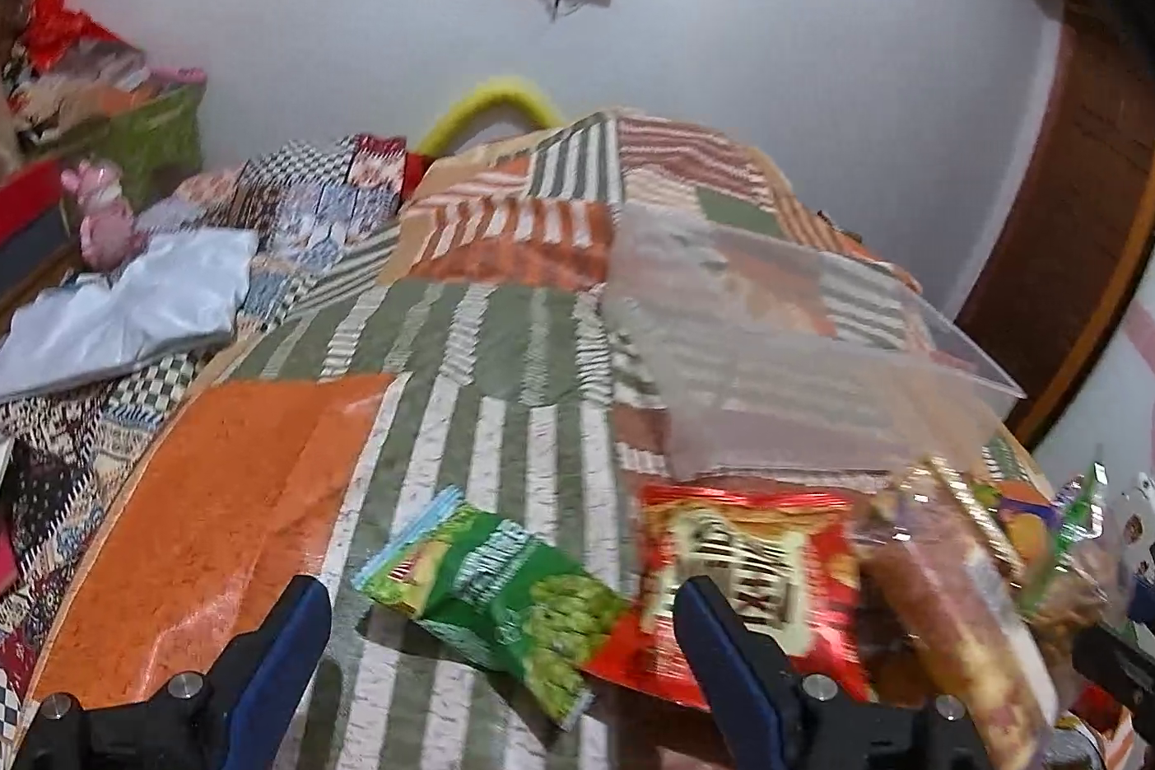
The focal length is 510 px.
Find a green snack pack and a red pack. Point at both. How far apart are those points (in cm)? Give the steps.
Green snack pack: at (467, 571), depth ~ 14.1 cm
Red pack: at (778, 553), depth ~ 14.4 cm
Offset across the image ~ 9.9 cm
Depth offset = 14.4 - 14.1 = 0.3 cm
Straight-line distance = sqrt(offset across the image**2 + depth offset**2) = sqrt(9.9**2 + 0.3**2) = 9.9 cm
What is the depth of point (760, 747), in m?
0.06
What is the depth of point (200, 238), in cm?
65.7
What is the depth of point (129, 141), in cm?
86.3
